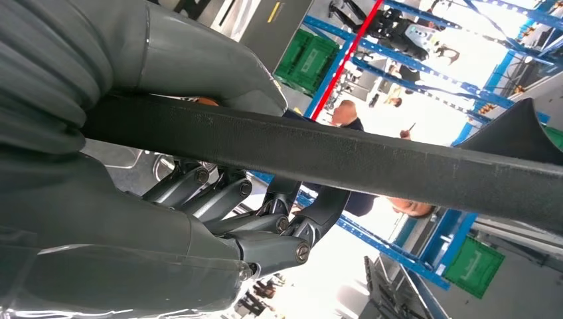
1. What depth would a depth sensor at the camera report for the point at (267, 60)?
It's 644 millimeters away.
